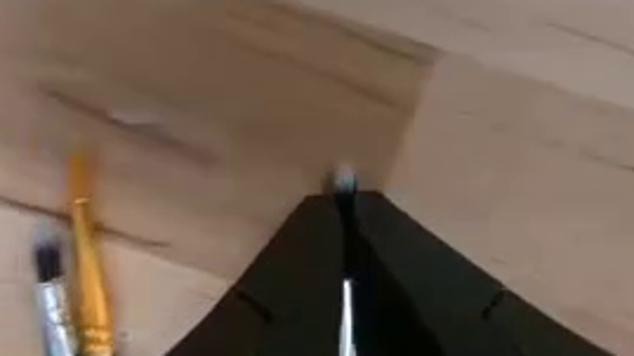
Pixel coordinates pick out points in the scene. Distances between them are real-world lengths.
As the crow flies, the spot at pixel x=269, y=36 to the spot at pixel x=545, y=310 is 2 in.
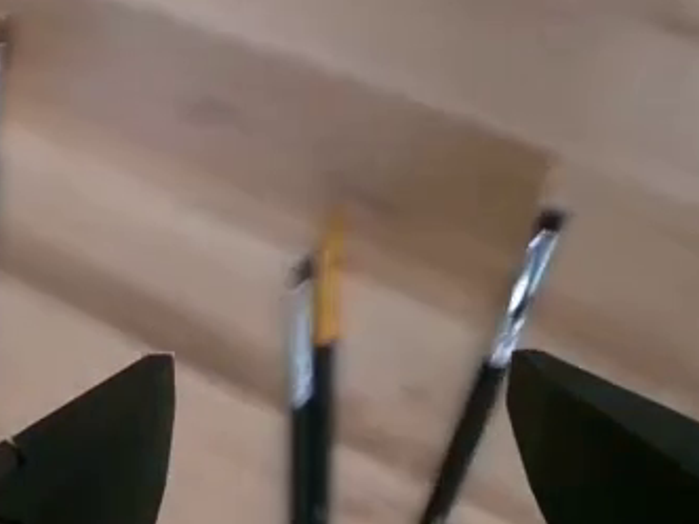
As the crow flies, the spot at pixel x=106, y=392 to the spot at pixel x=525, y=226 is 4 in.
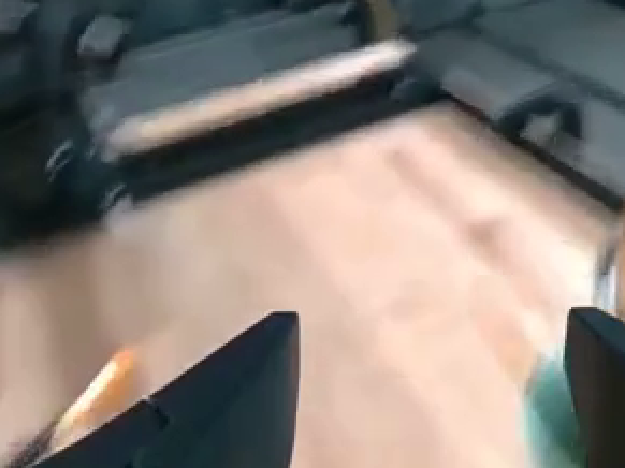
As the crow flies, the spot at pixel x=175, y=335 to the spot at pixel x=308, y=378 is 4 in.
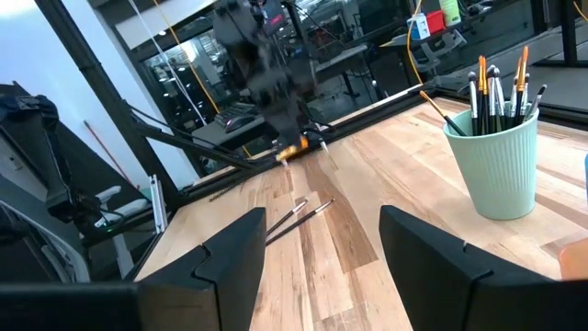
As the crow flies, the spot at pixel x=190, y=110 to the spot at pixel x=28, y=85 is 57 in.
